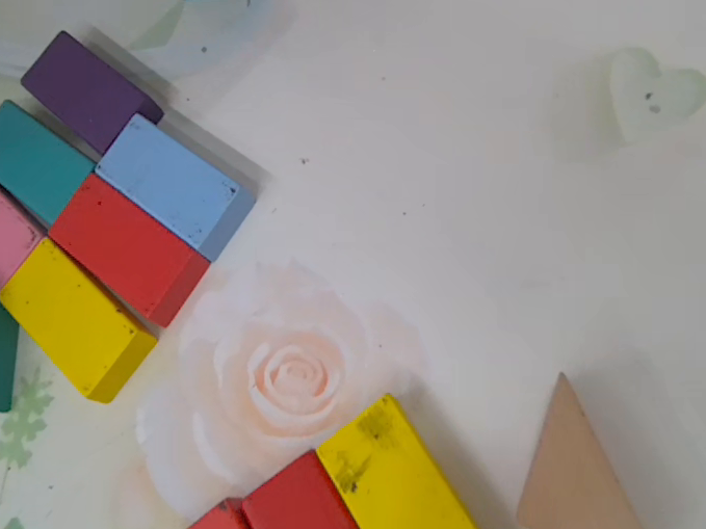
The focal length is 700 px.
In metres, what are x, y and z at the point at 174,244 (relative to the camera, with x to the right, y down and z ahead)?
(-0.067, -0.007, 0.258)

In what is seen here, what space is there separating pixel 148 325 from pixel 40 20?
157mm

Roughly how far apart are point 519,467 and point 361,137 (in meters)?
0.12

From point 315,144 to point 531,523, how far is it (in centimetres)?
14.8

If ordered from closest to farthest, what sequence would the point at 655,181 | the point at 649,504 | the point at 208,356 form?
the point at 649,504 → the point at 655,181 → the point at 208,356

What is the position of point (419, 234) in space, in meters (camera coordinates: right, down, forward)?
(0.024, -0.010, 0.252)

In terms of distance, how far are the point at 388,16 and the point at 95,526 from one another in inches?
8.35

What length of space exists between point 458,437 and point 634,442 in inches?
2.11

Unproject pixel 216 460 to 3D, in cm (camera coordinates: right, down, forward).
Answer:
(-4.8, 6.5, 24.7)

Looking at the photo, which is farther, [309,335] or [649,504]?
[309,335]

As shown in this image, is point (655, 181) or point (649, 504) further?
point (655, 181)

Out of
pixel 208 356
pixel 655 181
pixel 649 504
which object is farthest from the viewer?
pixel 208 356

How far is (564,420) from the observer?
196 millimetres

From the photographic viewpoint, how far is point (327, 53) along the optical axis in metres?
0.28

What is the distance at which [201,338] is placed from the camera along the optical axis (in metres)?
0.26

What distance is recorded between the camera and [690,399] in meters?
0.22

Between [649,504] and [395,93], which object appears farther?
[395,93]

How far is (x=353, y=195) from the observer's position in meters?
0.26

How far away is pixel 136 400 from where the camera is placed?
0.26 metres

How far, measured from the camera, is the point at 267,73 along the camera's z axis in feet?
0.94

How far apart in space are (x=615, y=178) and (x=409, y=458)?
4.45 inches

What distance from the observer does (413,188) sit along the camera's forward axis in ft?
0.84

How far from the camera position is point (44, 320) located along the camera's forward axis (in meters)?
0.26
